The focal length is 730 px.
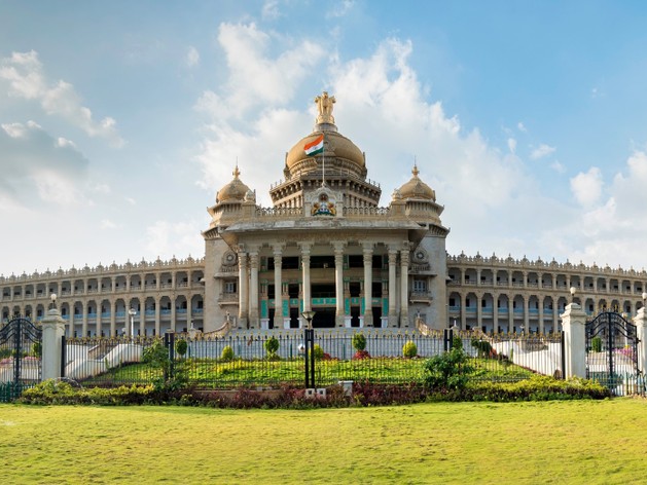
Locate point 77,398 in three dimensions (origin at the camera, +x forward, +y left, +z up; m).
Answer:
(22.59, 7.57, -4.80)

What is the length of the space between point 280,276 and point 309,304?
9.17 feet

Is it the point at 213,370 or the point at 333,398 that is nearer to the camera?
the point at 333,398

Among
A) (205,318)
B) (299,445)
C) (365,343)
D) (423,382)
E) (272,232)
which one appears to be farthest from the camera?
(205,318)

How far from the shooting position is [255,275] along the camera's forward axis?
50.8 metres

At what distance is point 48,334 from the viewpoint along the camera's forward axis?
86.2 ft

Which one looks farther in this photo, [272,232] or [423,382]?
[272,232]

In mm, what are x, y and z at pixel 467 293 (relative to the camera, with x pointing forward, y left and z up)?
(78196, -15493, -5480)

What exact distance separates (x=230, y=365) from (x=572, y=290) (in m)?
16.8

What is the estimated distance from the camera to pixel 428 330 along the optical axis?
140ft

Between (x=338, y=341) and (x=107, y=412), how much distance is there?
18.7 meters

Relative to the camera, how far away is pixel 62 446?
1477 centimetres

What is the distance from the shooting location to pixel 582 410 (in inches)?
746

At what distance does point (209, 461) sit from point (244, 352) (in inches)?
1008

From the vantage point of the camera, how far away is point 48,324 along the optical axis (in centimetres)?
2629

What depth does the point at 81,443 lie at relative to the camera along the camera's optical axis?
49.7 feet

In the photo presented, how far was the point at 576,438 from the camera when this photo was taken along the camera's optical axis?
15.0 meters

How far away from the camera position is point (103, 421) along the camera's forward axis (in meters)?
18.0

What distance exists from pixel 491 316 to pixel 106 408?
63036 mm

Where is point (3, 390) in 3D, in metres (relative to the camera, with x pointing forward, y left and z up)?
(23.67, 10.31, -4.79)

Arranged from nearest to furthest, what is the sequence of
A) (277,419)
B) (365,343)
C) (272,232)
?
(277,419) → (365,343) → (272,232)

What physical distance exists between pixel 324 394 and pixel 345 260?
108 ft

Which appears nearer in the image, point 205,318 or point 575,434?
point 575,434
